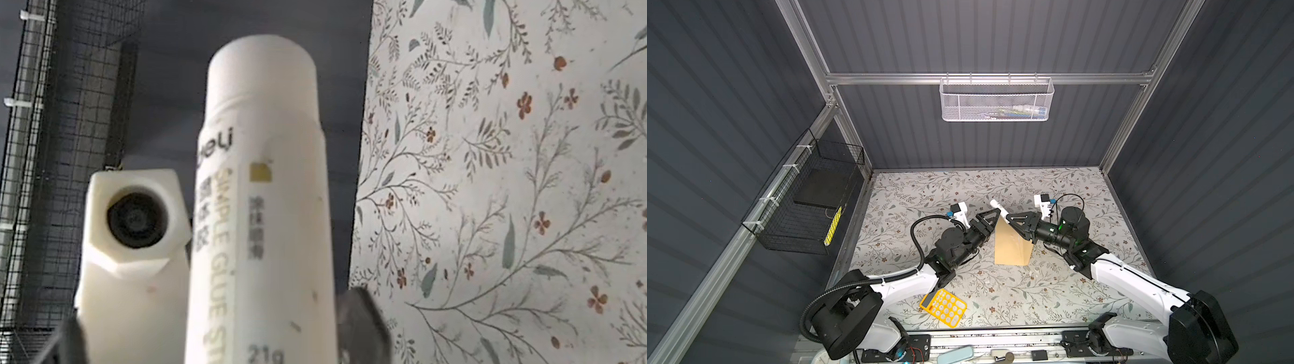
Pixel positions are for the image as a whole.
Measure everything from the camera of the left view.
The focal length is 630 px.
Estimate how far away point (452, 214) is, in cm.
51.0
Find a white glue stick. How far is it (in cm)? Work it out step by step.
Pixel: (259, 282)
Opposite edges: (187, 318), (335, 318)
Size in pixels = 335 - 187 = 148 px
Actual size ~ 2.2 cm
Depth = focal length * actual size / size in pixels = 630 * 2.2 / 148 = 9.4 cm
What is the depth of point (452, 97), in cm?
53.2
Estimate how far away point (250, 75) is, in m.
0.115
